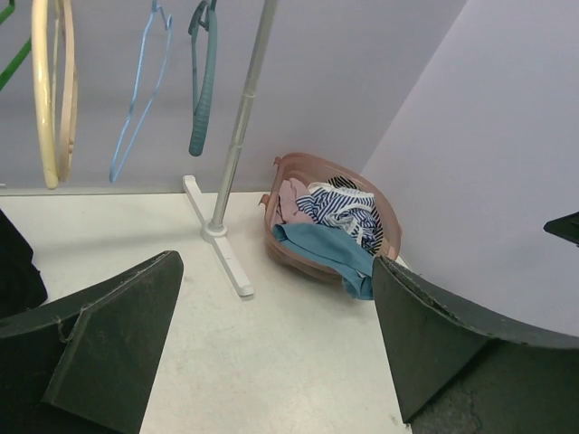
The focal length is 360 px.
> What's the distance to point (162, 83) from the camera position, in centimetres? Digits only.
72.1
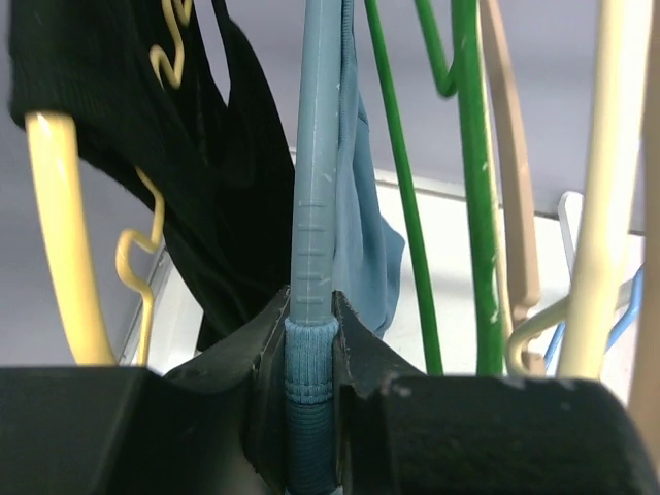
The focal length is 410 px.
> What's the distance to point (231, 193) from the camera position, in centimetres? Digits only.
28.6
